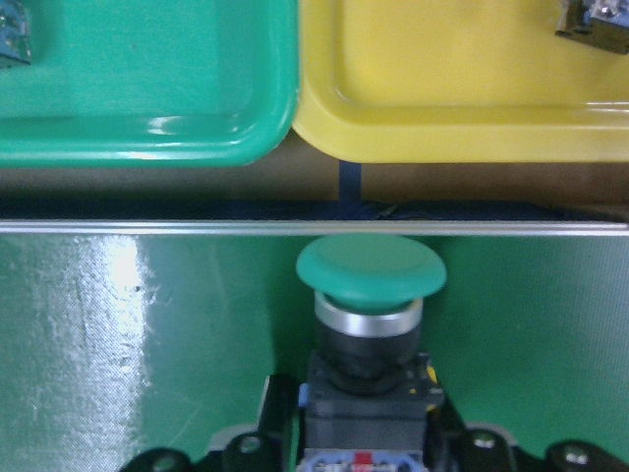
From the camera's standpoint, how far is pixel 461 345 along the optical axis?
148 mm

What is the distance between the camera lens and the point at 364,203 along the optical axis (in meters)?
0.209

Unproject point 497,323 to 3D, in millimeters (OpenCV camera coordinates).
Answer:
(58, 28, 146)

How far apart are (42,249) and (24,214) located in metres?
0.085

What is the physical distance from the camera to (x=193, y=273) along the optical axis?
143mm

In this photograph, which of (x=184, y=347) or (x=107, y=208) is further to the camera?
(x=107, y=208)

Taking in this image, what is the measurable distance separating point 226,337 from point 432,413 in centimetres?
6.7

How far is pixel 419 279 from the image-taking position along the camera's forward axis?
11.9cm

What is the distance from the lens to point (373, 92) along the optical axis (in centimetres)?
19.9

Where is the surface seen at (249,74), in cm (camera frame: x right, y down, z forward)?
(-2.8, -6.8, 19.1)

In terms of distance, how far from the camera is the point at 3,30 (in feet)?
0.575

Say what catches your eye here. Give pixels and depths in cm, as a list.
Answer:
- green-capped button [371,271]: 11.9 cm

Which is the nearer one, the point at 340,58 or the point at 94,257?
the point at 94,257

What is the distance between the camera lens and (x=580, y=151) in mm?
176

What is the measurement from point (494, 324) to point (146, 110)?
16.2 cm

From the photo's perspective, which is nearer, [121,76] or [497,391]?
[497,391]

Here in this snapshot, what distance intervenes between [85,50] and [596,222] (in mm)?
206

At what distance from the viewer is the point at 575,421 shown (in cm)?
15.3
